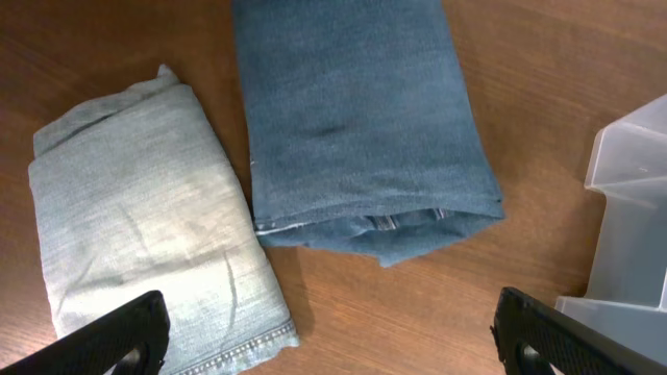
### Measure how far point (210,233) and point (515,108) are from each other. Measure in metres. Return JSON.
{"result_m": 0.303}

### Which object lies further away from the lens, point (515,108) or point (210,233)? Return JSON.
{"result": "point (515,108)"}

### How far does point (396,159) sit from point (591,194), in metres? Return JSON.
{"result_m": 0.205}

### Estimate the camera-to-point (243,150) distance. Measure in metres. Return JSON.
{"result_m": 0.317}

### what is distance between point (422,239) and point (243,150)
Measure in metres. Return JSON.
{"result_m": 0.180}

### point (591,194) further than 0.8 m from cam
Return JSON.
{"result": false}

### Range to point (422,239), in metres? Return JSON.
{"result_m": 0.285}

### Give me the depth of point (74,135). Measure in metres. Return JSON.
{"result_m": 0.273}

